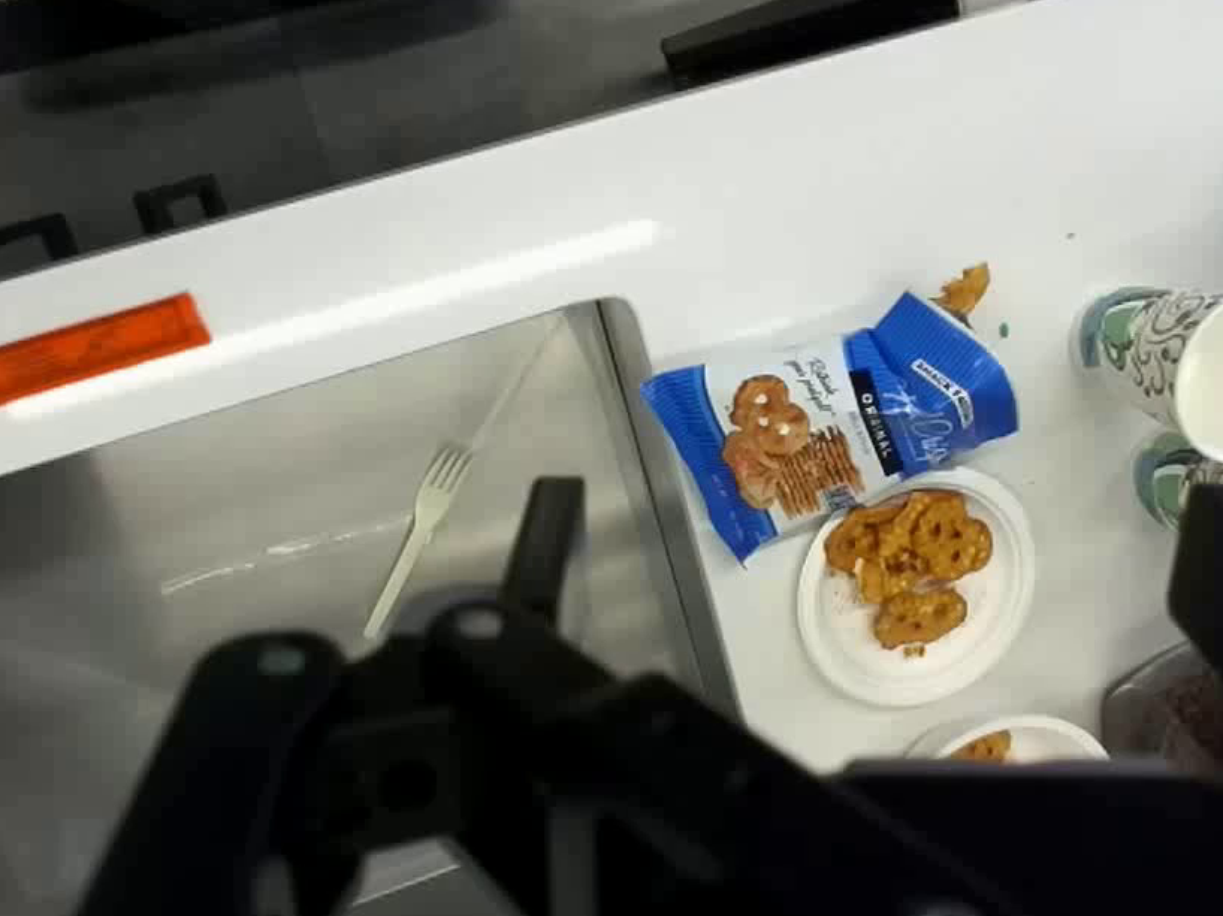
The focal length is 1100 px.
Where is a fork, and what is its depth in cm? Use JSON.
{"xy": [441, 481], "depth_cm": 76.6}
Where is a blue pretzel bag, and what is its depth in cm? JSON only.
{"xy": [806, 422], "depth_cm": 55.7}
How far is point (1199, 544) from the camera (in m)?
0.154
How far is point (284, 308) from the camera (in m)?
0.530
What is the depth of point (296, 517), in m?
0.750
